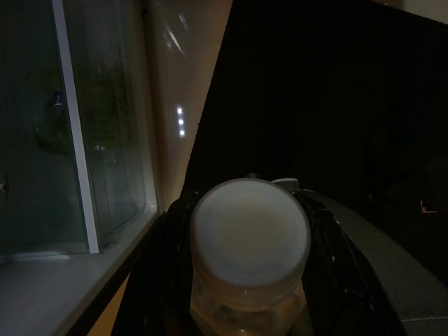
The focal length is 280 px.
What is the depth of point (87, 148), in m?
0.368
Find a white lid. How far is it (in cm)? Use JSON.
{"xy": [250, 234], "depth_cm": 8.2}
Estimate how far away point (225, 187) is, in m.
0.091
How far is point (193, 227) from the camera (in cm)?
8.1
